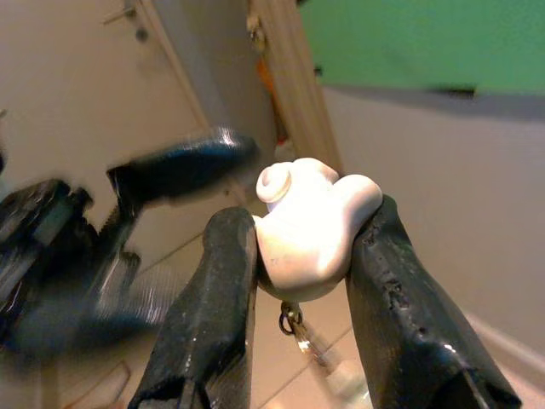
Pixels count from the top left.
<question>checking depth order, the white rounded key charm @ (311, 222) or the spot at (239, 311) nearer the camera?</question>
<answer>Should be the spot at (239, 311).</answer>
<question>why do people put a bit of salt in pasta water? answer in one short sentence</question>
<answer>it seasons the pasta while it cooks.</answer>
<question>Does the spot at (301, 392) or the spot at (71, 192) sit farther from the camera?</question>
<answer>Looks like the spot at (301, 392).</answer>
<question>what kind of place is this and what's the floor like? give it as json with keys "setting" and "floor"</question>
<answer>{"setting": "indoors", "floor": "light tiles"}</answer>
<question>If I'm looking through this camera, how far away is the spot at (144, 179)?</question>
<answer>It's 157 mm away.</answer>
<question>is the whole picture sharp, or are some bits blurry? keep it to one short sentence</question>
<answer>the middle is fairly clear, but the dark parts on the left and the background are blurry.</answer>
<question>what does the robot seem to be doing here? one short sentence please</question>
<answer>it seems to be holding up a small keychain charm with its gripper.</answer>
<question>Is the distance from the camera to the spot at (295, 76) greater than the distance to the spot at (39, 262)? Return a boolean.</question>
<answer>True</answer>
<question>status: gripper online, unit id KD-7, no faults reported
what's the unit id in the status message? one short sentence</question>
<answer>the unit id is KD-7.</answer>
